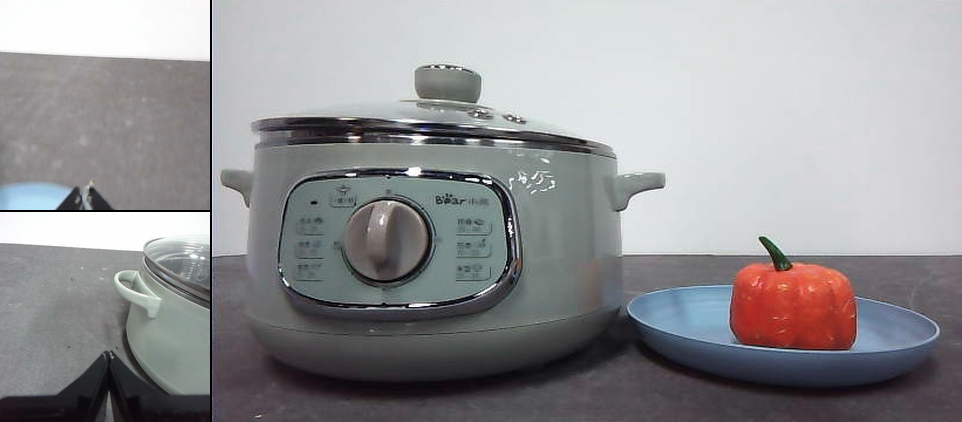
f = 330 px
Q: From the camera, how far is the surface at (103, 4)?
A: 74 cm
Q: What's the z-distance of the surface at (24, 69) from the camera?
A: 73 cm
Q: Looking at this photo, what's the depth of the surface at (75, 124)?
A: 54 cm
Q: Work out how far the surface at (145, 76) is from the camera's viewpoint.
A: 69 cm
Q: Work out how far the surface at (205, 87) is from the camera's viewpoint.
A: 64 cm
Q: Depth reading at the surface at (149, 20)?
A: 74 cm
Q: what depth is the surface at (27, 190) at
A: 39 cm
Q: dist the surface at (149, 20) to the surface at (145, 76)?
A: 13 cm
